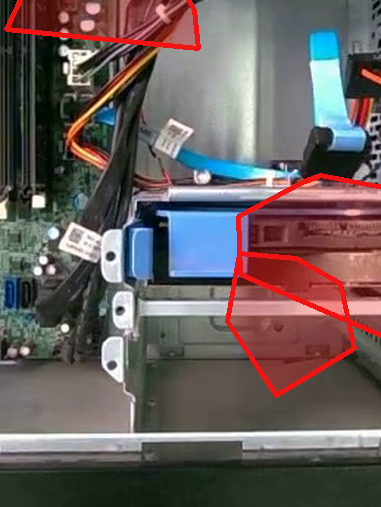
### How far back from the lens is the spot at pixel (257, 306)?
Roughly 19.7 cm from the viewpoint.

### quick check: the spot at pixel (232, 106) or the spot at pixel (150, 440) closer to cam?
That would be the spot at pixel (150, 440).

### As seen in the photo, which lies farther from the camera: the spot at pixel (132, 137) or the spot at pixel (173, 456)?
Probably the spot at pixel (132, 137).

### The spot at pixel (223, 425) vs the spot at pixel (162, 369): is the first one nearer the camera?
Yep

